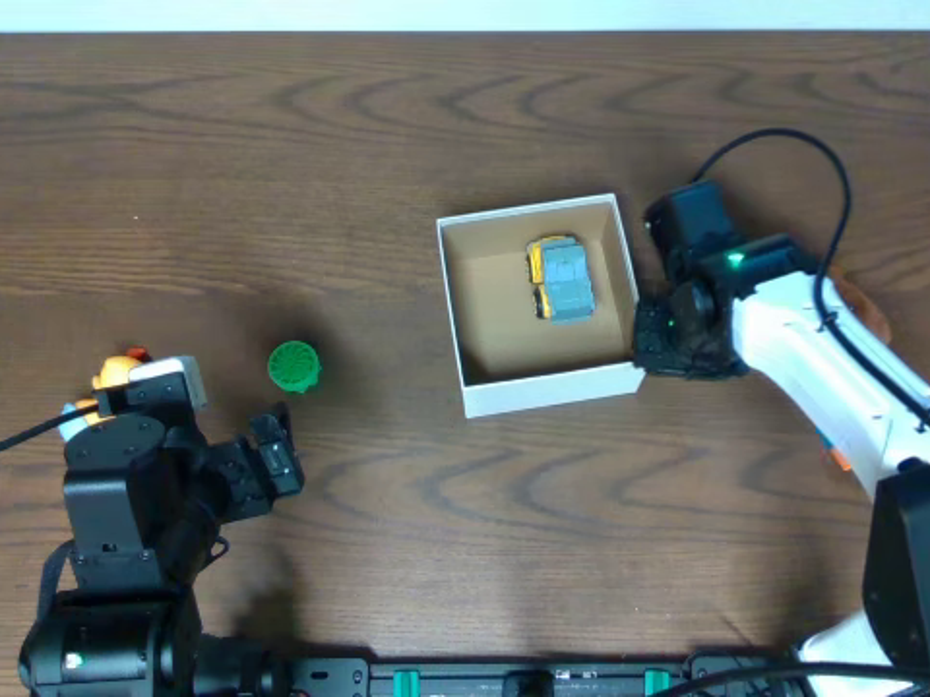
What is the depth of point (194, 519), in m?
0.58
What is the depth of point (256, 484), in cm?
63.0
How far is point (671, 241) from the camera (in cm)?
70.4
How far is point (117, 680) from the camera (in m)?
0.47
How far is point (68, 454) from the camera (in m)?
0.50
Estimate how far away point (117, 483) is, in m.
0.48
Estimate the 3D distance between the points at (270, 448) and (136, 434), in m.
0.13
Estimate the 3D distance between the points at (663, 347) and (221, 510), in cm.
40.0
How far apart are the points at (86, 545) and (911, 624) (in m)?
0.45
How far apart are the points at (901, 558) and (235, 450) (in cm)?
42.1
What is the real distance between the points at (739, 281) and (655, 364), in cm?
19.6
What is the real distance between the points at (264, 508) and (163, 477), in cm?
13.0
